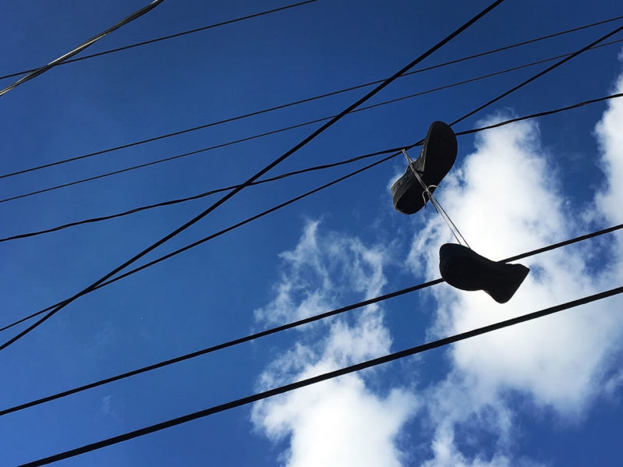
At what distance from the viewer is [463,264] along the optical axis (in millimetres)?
2439

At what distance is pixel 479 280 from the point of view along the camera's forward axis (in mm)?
2515

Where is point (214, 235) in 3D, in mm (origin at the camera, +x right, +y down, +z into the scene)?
(-609, 15, 2891)

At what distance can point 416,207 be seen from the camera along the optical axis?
345 cm

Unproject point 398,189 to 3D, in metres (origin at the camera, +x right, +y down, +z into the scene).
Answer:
(0.65, -0.33, 3.47)

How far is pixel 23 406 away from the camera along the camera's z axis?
2218 mm

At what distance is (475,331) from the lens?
196 cm

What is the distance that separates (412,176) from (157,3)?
195cm

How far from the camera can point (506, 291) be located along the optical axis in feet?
8.54

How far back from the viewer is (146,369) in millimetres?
2262

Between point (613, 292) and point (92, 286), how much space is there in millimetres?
2653

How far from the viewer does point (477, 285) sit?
2.54m

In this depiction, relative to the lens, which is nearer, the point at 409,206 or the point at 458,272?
the point at 458,272

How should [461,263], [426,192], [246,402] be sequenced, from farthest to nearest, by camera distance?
[426,192] → [461,263] → [246,402]

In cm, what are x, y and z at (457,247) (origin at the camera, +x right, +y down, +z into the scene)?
(79, 8, 249)

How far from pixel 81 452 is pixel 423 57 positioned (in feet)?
7.26

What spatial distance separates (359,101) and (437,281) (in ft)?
3.40

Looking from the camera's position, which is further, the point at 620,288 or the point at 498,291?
the point at 498,291

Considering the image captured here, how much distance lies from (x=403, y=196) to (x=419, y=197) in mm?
113

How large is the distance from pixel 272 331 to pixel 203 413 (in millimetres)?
540

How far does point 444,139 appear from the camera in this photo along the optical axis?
10.2 feet

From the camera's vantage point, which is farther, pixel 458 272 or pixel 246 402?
pixel 458 272

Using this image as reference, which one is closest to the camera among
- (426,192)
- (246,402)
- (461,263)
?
(246,402)
